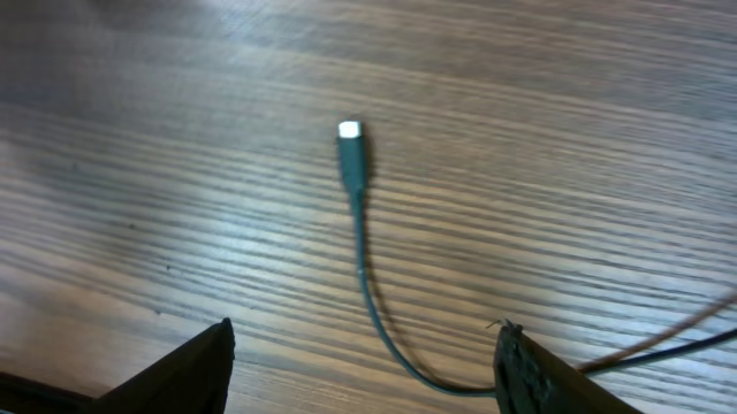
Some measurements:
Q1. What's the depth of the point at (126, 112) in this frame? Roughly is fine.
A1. About 18 centimeters

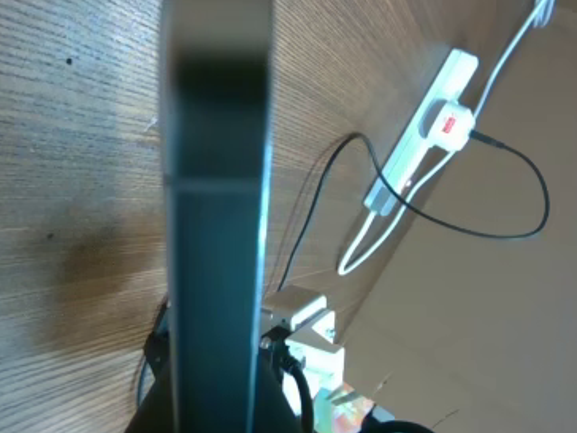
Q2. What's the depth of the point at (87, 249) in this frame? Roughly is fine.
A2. About 24 centimeters

